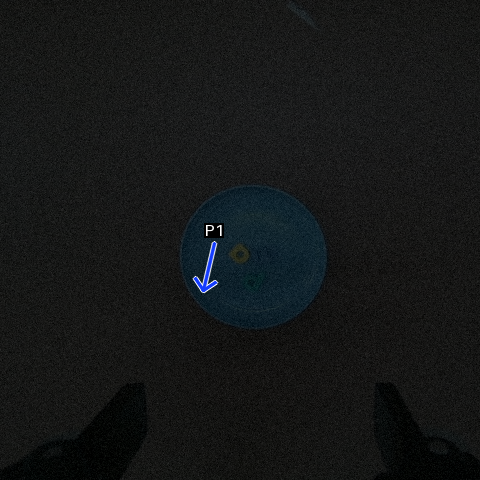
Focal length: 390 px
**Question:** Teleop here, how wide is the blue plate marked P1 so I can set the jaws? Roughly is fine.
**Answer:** Maybe 20 cm.

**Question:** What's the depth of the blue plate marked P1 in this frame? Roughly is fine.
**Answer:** Roughly 54 cm from the viewpoint.

